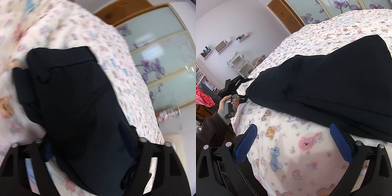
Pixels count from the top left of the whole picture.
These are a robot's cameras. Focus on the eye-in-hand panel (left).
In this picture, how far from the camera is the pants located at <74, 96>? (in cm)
The pants located at <74, 96> has a depth from the camera of 12.4 centimetres.
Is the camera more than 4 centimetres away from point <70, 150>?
Yes.
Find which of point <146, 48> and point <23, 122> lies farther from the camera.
Depth comparison of point <146, 48> and point <23, 122>: the farther is point <146, 48>.
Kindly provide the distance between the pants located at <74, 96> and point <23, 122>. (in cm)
The segment joining the pants located at <74, 96> and point <23, 122> has a length of 7.5 centimetres.
